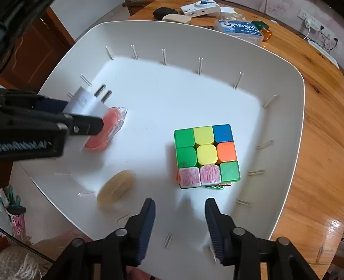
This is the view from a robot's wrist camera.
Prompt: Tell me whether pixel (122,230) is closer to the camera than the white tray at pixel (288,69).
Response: Yes.

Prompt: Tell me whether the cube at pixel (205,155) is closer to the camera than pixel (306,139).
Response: Yes.

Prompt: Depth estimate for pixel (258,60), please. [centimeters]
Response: Roughly 14.2 centimeters.

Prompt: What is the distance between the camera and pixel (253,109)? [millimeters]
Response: 194 millimeters, roughly.

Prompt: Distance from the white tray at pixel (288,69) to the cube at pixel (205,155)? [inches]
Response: Around 5.5 inches.

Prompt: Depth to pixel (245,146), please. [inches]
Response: Estimated at 7.1 inches.

